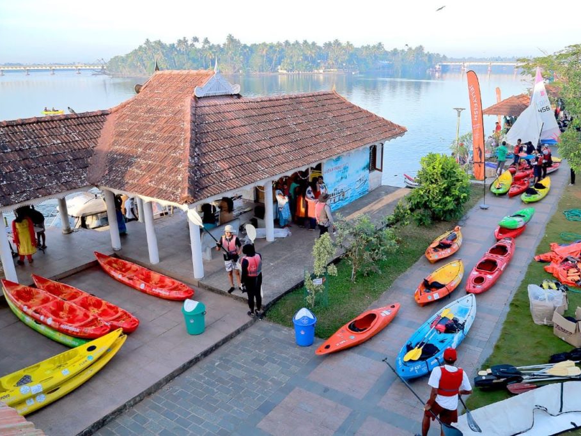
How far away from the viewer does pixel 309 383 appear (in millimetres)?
8760

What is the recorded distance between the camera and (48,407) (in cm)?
820

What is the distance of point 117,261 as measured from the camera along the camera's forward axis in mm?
13383

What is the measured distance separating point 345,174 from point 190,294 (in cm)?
896

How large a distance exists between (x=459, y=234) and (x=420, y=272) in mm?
2324

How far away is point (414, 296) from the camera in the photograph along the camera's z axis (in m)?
11.7

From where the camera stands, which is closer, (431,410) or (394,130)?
(431,410)

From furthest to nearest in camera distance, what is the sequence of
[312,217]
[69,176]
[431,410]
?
[312,217] > [69,176] > [431,410]

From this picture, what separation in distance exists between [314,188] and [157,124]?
575 cm

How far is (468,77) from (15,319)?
18.5 meters

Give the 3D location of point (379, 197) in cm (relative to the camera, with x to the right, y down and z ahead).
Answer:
(389, -90, 1997)

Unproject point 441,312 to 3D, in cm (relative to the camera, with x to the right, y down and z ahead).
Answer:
(326, 205, 989)

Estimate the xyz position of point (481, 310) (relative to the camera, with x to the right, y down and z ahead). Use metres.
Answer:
(4.56, 2.20, 10.91)

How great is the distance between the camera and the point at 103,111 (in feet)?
53.1

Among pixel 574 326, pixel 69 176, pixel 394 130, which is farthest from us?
pixel 394 130

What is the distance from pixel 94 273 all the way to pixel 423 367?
9630 mm

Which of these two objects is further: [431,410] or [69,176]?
[69,176]

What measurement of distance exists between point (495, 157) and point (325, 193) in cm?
1620

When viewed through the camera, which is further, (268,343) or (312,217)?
(312,217)

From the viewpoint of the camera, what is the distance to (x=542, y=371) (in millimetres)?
8082

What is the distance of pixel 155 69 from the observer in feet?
63.4

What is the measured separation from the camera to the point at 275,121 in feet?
54.1

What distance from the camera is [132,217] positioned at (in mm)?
19931
